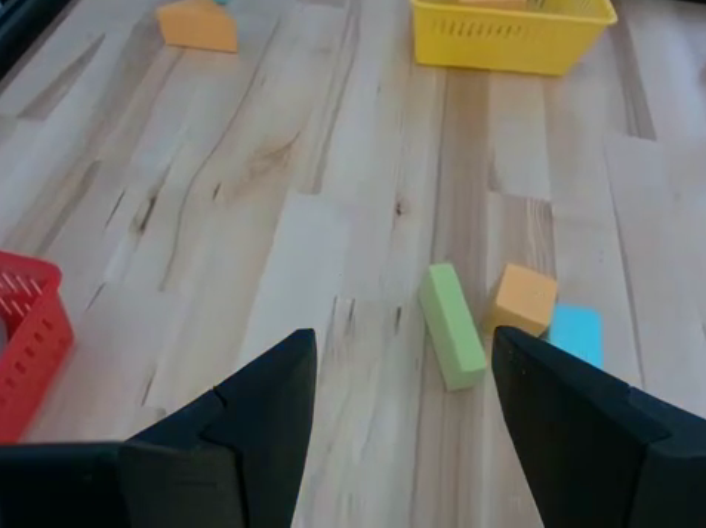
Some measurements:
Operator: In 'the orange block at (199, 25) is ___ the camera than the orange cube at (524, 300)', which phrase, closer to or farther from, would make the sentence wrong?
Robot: closer to
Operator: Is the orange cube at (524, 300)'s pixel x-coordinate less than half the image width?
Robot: no
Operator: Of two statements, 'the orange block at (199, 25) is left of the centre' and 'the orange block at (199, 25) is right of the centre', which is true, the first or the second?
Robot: the first
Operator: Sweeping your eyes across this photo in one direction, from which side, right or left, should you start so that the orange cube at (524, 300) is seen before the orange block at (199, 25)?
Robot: right
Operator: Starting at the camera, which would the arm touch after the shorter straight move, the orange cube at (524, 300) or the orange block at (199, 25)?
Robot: the orange cube
